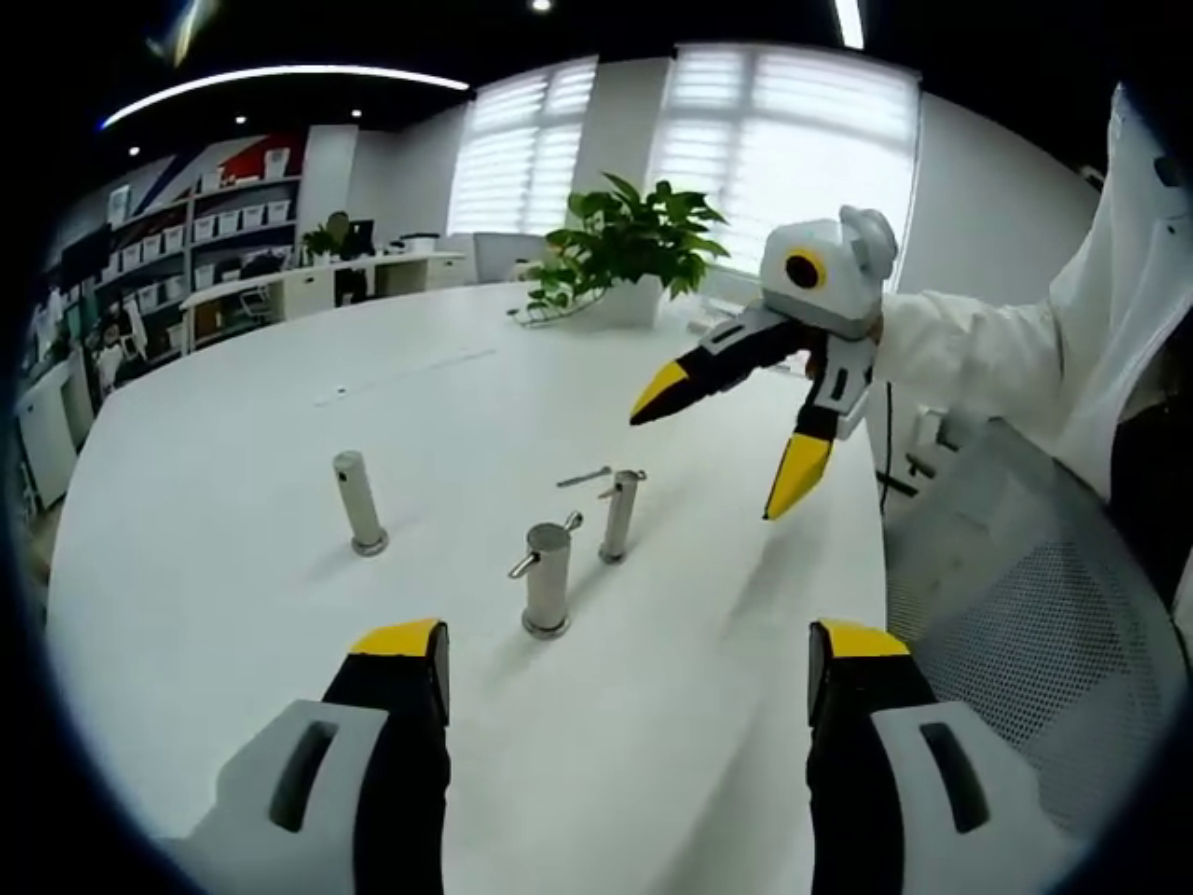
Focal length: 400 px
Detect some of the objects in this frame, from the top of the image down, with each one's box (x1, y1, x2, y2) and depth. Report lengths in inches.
- white window blind: [449, 60, 596, 233], 104.5 in
- green potted plant: [526, 173, 729, 326], 30.2 in
- white desk: [181, 252, 466, 354], 107.8 in
- silver metal cylinder: [334, 451, 388, 556], 8.2 in
- silver metal cylinder: [598, 470, 647, 565], 8.8 in
- silver metal cylinder: [509, 513, 583, 640], 6.6 in

